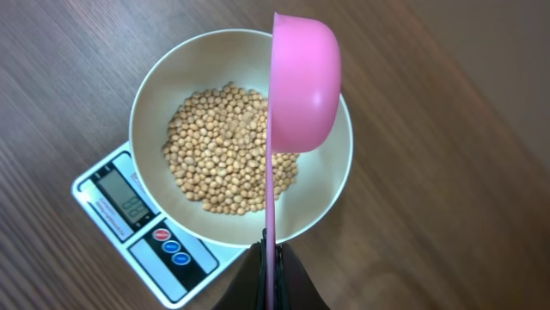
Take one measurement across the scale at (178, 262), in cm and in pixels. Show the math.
True size ≈ 15.1 cm
Edges: (103, 159), (208, 283)
Size in pixels = √((208 - 103)² + (283 - 159)²) = 162 px
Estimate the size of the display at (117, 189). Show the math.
True size ≈ 5.0 cm
Edges: (106, 175), (140, 217)
Size in pixels = √((140 - 106)² + (217 - 175)²) = 54 px
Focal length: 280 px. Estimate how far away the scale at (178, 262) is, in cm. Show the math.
Depth = focal length · true size / size in pixels = 280 · 15.1 / 162 = 26.1 cm
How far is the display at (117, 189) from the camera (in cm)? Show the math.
Depth = focal length · true size / size in pixels = 280 · 5.0 / 54 = 25.9 cm
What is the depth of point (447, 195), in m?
0.361
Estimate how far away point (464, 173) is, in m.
0.373
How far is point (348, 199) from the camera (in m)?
0.327
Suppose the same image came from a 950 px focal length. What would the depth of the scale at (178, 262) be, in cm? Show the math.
Depth = focal length · true size / size in pixels = 950 · 15.1 / 162 = 88.5 cm
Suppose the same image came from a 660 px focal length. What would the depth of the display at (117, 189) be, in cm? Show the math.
Depth = focal length · true size / size in pixels = 660 · 5.0 / 54 = 61.1 cm
